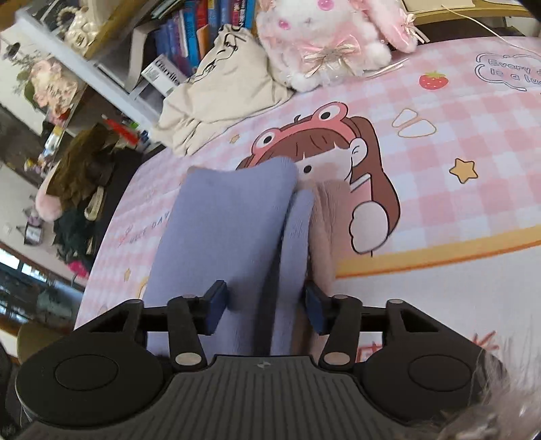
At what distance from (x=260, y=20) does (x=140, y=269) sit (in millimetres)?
426

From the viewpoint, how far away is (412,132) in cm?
20.0

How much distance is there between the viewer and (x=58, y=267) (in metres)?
1.956

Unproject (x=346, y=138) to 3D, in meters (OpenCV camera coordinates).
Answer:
(0.091, -0.093, 0.247)

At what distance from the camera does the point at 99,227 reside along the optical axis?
61.1 centimetres

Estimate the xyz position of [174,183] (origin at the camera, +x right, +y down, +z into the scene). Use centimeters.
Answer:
(-16.3, -7.8, 45.1)

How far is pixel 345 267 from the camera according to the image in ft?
0.603

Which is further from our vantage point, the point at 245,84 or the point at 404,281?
the point at 245,84

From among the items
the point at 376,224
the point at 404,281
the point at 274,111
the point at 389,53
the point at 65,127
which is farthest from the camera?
the point at 65,127

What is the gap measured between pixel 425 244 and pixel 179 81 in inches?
21.13

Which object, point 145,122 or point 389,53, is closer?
point 389,53

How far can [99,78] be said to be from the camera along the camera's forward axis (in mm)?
413

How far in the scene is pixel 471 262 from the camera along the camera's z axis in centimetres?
12.4

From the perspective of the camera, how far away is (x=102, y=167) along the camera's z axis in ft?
2.069

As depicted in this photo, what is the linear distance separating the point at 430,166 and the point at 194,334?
0.211m

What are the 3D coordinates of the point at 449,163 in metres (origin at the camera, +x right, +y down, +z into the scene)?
(0.157, -0.051, 0.163)

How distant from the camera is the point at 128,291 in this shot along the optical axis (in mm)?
370

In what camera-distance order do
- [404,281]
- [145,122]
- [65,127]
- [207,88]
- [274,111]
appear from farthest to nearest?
1. [65,127]
2. [145,122]
3. [207,88]
4. [274,111]
5. [404,281]

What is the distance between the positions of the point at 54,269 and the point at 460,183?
292.7 cm

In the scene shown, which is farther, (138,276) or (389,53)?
(138,276)

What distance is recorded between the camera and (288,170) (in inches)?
6.87

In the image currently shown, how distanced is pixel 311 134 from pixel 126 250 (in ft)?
1.303

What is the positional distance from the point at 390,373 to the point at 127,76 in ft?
2.252
